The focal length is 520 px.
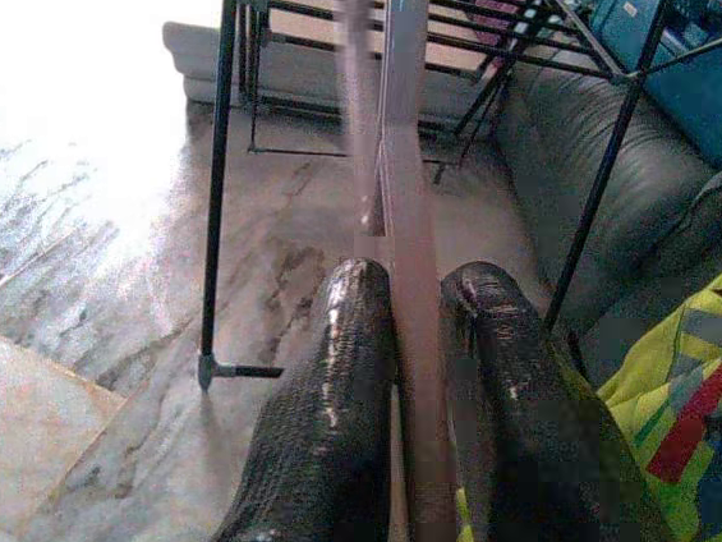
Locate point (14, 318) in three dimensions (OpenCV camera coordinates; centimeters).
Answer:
(-51.4, 7.1, 78.2)

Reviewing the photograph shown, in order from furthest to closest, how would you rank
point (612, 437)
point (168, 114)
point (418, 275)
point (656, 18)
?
point (168, 114)
point (656, 18)
point (418, 275)
point (612, 437)

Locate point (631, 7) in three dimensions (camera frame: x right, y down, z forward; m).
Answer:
(0.504, -0.491, 0.927)

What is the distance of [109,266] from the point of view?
87.6cm

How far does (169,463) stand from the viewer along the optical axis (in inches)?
27.45

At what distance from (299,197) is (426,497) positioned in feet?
3.420

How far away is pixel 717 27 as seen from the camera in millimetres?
757

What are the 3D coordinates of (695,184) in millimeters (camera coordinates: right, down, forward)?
(477, -123, 717)

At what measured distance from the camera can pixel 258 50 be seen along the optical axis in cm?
106.5

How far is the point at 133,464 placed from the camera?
27.13 inches

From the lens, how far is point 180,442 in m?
0.718

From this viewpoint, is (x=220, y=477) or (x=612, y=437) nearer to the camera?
(x=612, y=437)

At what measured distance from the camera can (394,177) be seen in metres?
0.099

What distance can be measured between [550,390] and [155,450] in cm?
74.2

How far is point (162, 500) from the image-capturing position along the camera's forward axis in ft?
2.192

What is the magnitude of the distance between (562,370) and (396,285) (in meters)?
0.031

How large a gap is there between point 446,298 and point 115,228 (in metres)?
0.964

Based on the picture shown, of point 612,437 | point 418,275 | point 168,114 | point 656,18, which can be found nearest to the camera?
point 612,437

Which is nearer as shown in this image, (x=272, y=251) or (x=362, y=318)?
(x=362, y=318)

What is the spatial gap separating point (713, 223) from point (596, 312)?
0.271m

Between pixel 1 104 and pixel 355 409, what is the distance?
4.349 feet

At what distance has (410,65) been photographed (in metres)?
0.099
